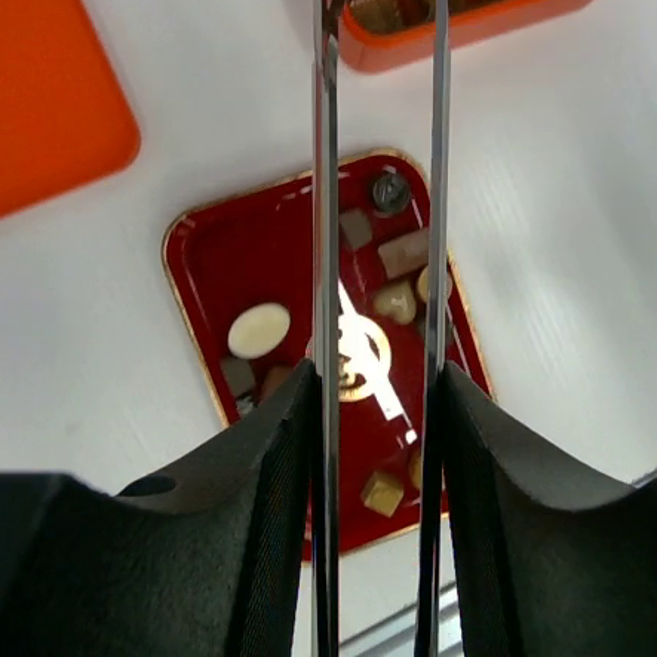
The distance from the fingertips to the orange box at (370,49) is 235 mm.
From the hand's current position, the glossy red tray at (238,252) is to the left.
Along the tool axis, the glossy red tray at (238,252) sits beyond the tool tip by 176 mm.
